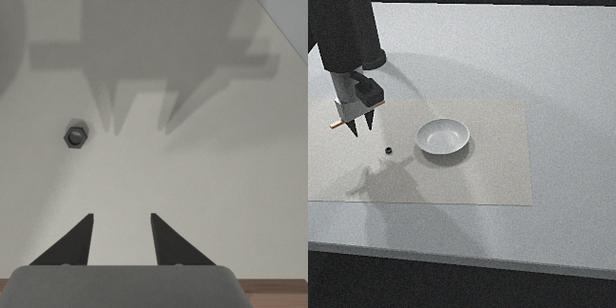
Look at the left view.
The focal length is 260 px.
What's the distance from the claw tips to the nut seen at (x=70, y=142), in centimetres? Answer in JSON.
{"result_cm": 6.2}
